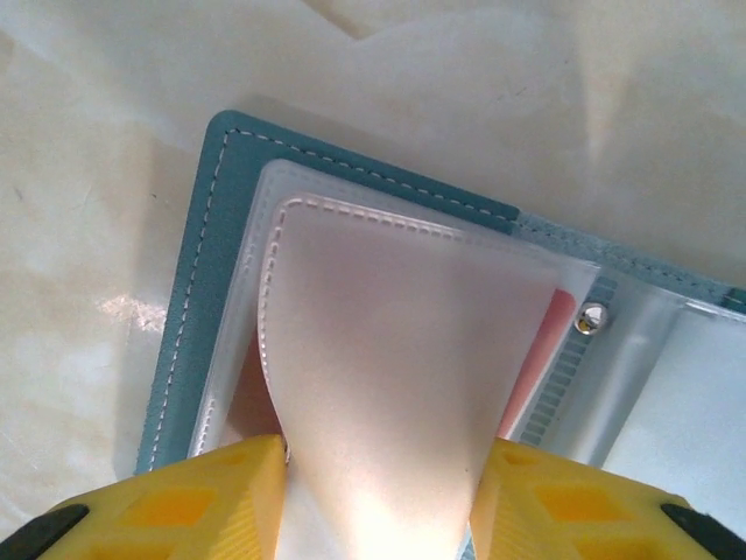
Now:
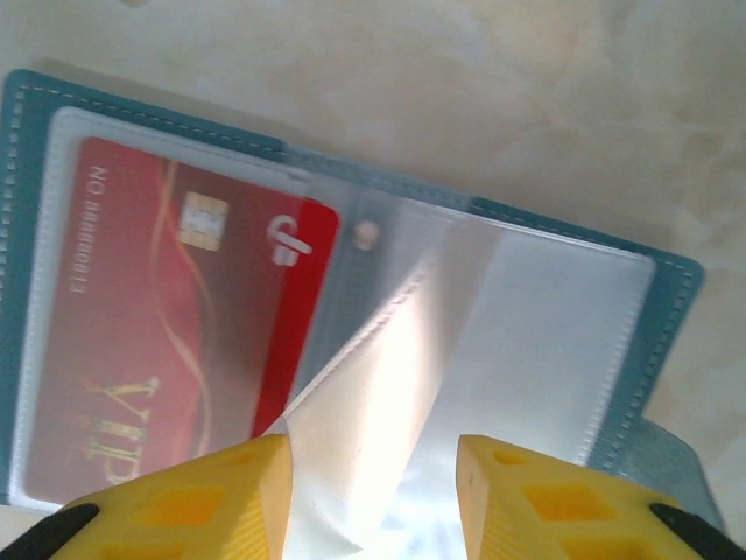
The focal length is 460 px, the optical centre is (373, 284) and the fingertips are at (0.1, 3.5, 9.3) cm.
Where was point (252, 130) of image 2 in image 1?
[484, 194]
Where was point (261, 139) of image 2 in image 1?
[494, 205]
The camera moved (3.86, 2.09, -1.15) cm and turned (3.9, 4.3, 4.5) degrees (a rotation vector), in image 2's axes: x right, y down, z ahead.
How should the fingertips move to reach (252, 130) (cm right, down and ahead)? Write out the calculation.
Same point in image 1: (484, 194)
Lens distortion: small
Corrected for the turn = (484, 194) rotated by (-3.9, -4.3, -4.5) degrees = (441, 220)
Parallax in x = 441 - 252 = 189 px
Pixels from centre = 441 - 373 = 68 px
Depth = (focal length · move right - pixels from centre · move ahead) / parallax = (460 · 3.86 - 68 · (-1.15)) / 189 = (1775.6 - (-78.2)) / 189 = 1853.8 / 189 = 9.8 cm
Right of the camera = (x - centre x) · depth / focal length = (252 - 373) · 9.8 / 460 = -2.6 cm
Down from the camera = (y - centre y) · depth / focal length = (130 - 284) · 9.8 / 460 = -3.3 cm
From the fingertips = (right, down, depth) - fingertips = (-2.6, -3.3, 9.8) - (0.1, 3.5, 9.3) = (-2.7, -6.8, 0.5) cm
Would closing now pinch that exact spot? no
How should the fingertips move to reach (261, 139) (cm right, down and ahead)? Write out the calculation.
Same point in image 1: (494, 205)
Lens distortion: small
Corrected for the turn = (494, 205) rotated by (-3.9, -4.3, -4.5) degrees = (452, 230)
Parallax in x = 452 - 261 = 191 px
Pixels from centre = 452 - 373 = 79 px
Depth = (focal length · move right - pixels from centre · move ahead) / parallax = (460 · 3.86 - 79 · (-1.15)) / 191 = (1775.6 - (-90.85)) / 191 = 1866.45 / 191 = 9.8 cm
Right of the camera = (x - centre x) · depth / focal length = (261 - 373) · 9.8 / 460 = -2.4 cm
Down from the camera = (y - centre y) · depth / focal length = (139 - 284) · 9.8 / 460 = -3.1 cm
From the fingertips = (right, down, depth) - fingertips = (-2.4, -3.1, 9.8) - (0.1, 3.5, 9.3) = (-2.5, -6.6, 0.5) cm
Would closing now pinch that exact spot? no
